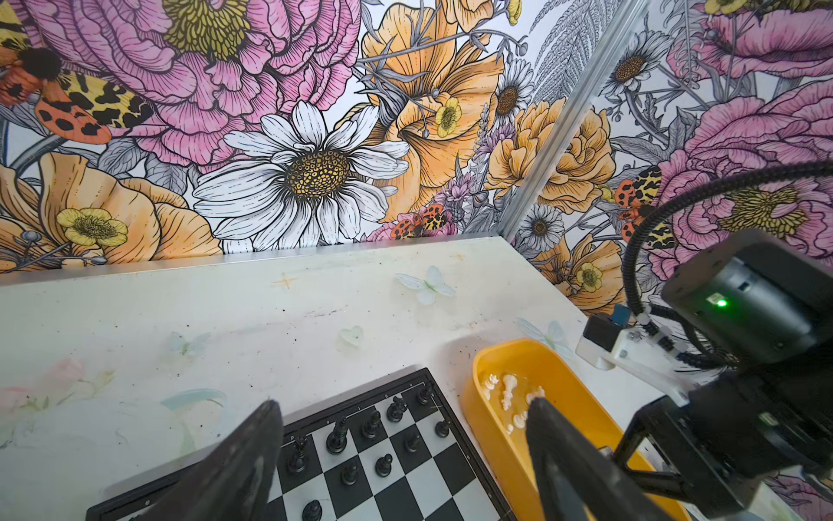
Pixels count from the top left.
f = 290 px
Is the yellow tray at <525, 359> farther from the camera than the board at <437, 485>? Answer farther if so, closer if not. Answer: farther
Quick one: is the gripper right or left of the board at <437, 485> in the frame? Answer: left
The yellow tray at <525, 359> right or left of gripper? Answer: right
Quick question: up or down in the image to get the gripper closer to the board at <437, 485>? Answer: down
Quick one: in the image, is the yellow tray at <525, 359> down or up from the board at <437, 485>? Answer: up
